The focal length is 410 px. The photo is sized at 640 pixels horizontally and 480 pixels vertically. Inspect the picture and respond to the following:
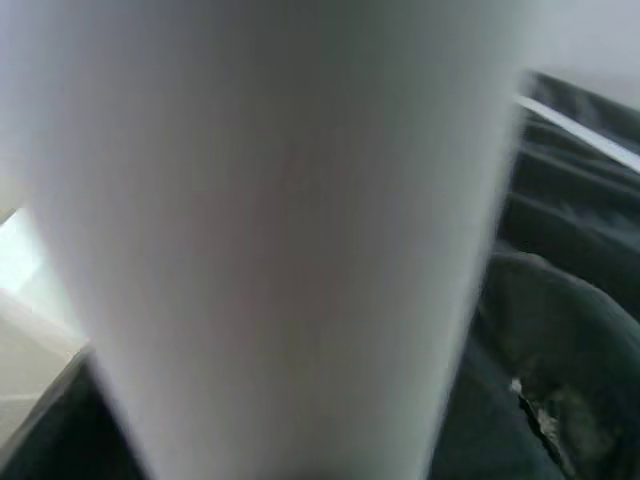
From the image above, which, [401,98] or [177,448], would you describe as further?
[177,448]

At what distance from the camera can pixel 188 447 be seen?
0.061 metres

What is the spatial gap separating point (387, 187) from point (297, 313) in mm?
19

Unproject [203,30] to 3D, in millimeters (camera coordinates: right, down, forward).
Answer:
(-11, -20, 39)

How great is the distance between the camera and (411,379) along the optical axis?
0.060 meters

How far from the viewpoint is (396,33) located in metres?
0.036

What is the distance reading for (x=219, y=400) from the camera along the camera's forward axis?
0.055m

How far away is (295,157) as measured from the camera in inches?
1.65

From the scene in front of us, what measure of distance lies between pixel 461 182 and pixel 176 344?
0.040 meters

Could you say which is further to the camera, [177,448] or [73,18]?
[177,448]

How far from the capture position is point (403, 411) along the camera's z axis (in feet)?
0.207

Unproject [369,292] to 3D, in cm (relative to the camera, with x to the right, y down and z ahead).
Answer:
(0.6, 0.7, 5.0)

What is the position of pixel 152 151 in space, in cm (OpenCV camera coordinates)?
(-1.7, -0.9, 4.1)

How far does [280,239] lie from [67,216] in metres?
0.033

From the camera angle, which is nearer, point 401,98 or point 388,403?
point 401,98

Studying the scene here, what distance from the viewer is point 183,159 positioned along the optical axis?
0.042 metres

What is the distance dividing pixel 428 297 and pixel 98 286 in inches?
1.68

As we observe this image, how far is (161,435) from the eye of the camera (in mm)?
60

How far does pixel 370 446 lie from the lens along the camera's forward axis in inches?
2.50

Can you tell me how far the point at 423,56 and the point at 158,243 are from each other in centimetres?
3.3
